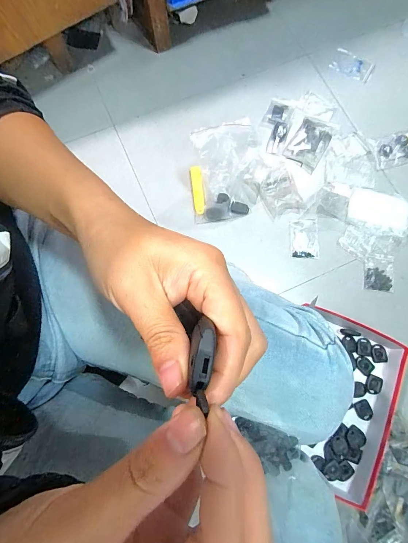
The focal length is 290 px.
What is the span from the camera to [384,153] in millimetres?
749

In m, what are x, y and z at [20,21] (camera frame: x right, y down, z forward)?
(-0.379, -0.517, 0.594)

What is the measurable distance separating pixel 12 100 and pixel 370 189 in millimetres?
761

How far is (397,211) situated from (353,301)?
0.254 m

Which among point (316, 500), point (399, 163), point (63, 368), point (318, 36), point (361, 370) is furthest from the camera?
point (318, 36)

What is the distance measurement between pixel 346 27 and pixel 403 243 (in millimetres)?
652

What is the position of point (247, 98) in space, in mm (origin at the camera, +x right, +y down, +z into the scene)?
(117, -465, 774)

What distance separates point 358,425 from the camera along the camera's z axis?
59.4 centimetres

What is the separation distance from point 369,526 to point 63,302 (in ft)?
2.281

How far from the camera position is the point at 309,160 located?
735 millimetres

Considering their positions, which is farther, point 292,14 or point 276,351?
point 292,14

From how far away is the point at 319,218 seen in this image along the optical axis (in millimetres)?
711

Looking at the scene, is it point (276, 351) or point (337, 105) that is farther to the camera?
point (337, 105)

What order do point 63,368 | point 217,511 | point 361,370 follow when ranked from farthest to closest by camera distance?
point 361,370, point 63,368, point 217,511

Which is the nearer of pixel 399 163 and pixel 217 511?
pixel 217 511

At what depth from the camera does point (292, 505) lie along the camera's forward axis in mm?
196

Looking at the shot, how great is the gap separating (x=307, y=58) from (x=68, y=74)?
67.6 cm

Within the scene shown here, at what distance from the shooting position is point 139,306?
130 mm

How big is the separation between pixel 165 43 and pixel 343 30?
511mm

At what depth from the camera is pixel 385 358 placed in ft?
2.056

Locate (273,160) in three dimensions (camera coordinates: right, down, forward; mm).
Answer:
(179, -288, 745)

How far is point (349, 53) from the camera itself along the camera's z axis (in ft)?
2.667

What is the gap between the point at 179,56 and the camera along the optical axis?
0.825 metres
